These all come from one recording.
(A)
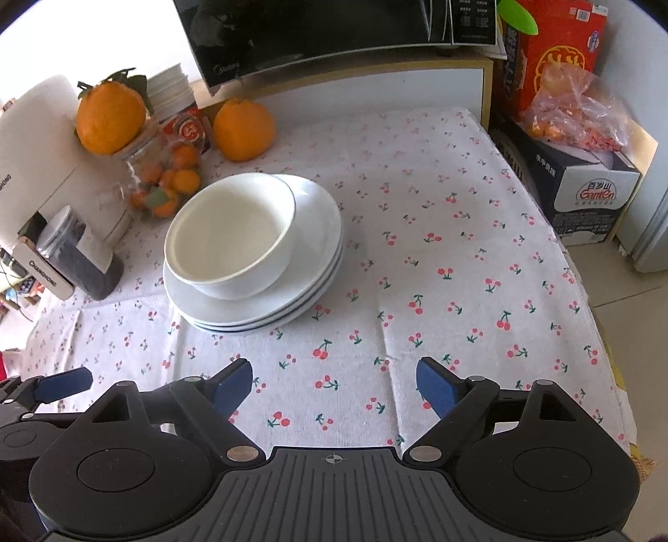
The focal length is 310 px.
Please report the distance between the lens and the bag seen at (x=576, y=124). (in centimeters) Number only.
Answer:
40.0
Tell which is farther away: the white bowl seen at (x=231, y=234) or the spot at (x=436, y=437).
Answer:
white bowl seen at (x=231, y=234)
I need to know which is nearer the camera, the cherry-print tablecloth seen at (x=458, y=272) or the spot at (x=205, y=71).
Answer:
cherry-print tablecloth seen at (x=458, y=272)
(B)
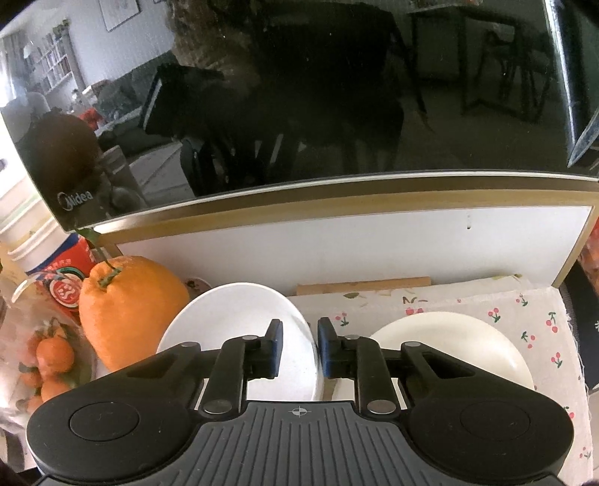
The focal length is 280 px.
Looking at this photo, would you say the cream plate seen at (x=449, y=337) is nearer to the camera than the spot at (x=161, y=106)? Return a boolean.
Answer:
false
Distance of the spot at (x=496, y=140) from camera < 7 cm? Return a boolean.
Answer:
false
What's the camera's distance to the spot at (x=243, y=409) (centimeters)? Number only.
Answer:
5.7
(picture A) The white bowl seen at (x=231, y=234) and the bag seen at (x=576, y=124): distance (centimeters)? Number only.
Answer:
63.0
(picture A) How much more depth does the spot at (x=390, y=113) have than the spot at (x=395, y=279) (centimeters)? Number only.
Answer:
17.6
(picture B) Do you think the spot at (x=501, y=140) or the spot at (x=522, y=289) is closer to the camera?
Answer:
spot at (x=501, y=140)
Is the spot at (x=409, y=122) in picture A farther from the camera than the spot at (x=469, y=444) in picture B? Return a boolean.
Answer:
true
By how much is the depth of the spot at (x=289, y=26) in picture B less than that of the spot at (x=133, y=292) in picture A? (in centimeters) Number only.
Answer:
25.2
